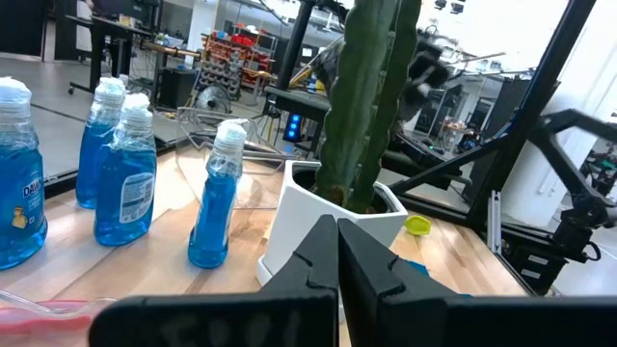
A vertical partition drawn in the image halfway between the blue bottle at pixel (122, 220) and the white cap at pixel (229, 139) splits the picture in two. Which part holds the blue bottle at pixel (122, 220): left or right?
left
Because of the blue bottle at pixel (122, 220), which side of the frame is the risky lane, left or right?
left
Scanning the image from left to right, would you reach the white cap at pixel (229, 139) before or after the gripper?
before
